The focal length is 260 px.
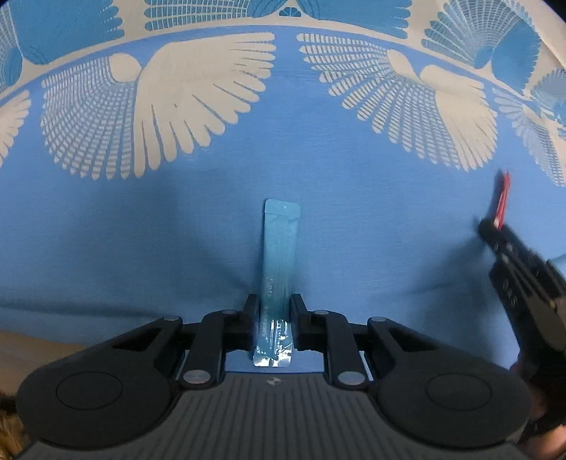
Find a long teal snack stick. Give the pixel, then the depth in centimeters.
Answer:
(281,247), 17.2 centimeters

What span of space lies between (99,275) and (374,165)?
0.228m

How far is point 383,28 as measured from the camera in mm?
204

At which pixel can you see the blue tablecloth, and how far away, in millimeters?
(141,230), 170 millimeters

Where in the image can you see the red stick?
(504, 191)

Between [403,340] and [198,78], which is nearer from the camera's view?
[403,340]

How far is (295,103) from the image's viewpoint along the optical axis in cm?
20.0

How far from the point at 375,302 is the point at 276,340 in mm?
76

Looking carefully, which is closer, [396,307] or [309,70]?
[396,307]

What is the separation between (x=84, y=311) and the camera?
15.5 cm

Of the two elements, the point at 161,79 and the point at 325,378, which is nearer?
the point at 325,378

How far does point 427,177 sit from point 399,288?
101mm

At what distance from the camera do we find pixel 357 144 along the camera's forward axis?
0.647 ft

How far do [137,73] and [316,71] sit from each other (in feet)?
0.568

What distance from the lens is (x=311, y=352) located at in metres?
0.154

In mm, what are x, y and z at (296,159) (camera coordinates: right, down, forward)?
(14, -57, 189)

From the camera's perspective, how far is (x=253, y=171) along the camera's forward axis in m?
0.185

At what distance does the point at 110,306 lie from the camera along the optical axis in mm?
158

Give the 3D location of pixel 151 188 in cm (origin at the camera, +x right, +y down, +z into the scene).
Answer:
(-9.2, -3.5, 17.6)

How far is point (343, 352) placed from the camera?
7.0 centimetres
